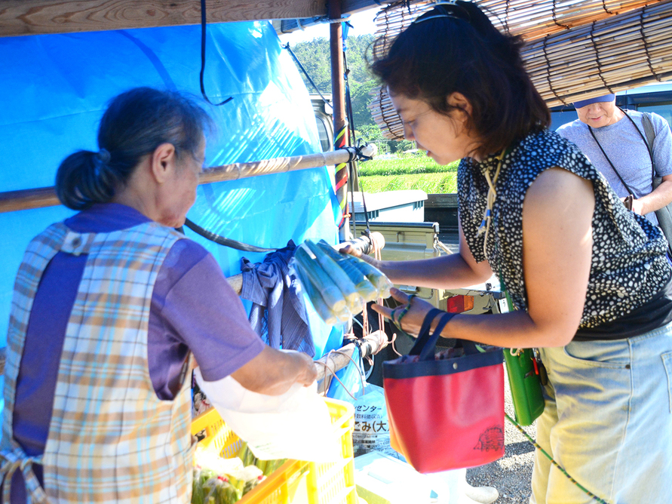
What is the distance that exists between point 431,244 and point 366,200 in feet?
3.63

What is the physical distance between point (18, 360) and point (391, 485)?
1866mm

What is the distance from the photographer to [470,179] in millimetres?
1602

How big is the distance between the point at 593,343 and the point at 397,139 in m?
1.73

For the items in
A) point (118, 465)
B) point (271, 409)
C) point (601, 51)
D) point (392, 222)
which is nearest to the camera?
point (118, 465)

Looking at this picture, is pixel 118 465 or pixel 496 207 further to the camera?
pixel 496 207

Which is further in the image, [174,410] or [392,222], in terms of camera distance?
[392,222]

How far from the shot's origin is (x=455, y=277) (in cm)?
186

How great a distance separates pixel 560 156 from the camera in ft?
4.15

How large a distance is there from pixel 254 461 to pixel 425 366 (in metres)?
0.95

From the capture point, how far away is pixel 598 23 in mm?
2164

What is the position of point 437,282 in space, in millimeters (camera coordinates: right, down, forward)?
(365, 110, 1882)

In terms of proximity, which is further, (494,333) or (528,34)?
(528,34)

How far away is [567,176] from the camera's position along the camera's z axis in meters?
1.25

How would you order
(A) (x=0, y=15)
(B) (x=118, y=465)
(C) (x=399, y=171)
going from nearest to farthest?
1. (B) (x=118, y=465)
2. (A) (x=0, y=15)
3. (C) (x=399, y=171)

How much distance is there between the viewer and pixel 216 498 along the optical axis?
5.12 feet

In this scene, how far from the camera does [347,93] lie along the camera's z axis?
9.61 ft

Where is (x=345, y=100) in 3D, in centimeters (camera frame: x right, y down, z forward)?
(6, -88, 305)

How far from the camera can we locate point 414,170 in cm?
2550

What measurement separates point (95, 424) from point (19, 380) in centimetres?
21

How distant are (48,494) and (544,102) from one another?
61.0 inches

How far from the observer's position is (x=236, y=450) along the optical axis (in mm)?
2032

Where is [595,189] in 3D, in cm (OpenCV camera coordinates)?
(64, -15, 129)
